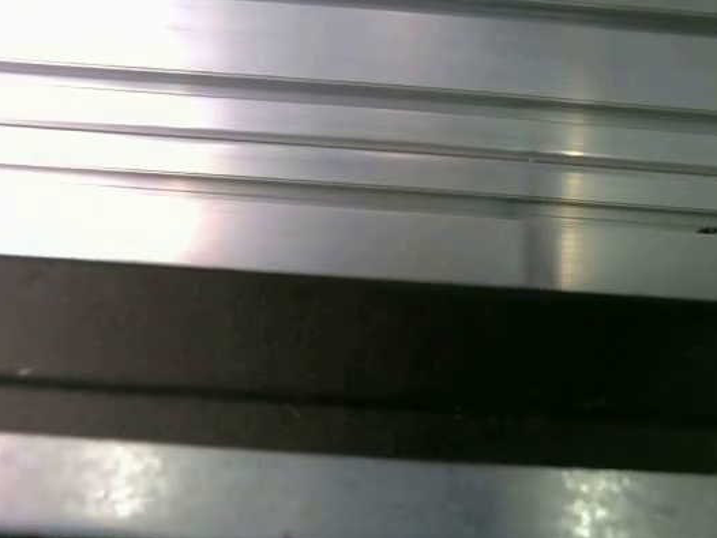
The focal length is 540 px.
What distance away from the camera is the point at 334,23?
0.696 ft

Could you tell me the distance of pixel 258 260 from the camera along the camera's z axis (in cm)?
21.8

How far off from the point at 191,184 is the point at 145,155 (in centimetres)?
2.1

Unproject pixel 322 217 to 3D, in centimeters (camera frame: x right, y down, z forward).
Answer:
(-1.4, -2.1, 21.7)

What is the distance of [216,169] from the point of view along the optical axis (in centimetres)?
21.7

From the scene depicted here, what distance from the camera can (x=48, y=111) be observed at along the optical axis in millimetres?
215

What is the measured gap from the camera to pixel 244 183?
218 millimetres

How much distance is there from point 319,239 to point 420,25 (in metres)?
0.093

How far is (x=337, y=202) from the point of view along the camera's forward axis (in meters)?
0.217

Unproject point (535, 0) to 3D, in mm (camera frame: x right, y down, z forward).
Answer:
(70, -106, 209)

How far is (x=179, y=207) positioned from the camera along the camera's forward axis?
219mm

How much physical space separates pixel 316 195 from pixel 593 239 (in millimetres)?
113

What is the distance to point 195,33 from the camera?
0.700 feet

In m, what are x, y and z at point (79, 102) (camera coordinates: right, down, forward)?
(-0.109, -0.065, 0.216)

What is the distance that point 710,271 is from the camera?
8.37 inches

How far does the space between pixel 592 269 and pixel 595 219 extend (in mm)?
20

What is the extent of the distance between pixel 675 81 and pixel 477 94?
8.1cm

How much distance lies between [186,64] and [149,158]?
0.130 feet
